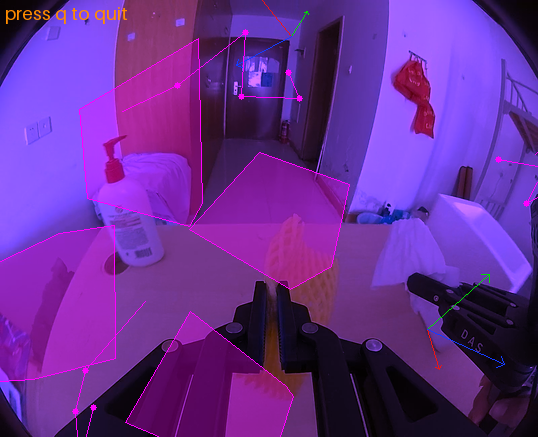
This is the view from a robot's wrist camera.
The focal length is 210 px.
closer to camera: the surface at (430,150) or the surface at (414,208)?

The surface at (430,150).

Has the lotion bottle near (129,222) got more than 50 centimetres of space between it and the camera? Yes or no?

No.

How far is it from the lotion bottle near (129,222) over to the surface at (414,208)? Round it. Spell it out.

Two hundred twenty-two centimetres.

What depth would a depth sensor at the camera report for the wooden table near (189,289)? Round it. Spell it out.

Twenty-six centimetres.

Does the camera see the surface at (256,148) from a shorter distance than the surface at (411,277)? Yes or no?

No.

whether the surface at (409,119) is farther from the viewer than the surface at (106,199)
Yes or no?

Yes.

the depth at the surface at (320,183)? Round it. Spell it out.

Two hundred sixteen centimetres.

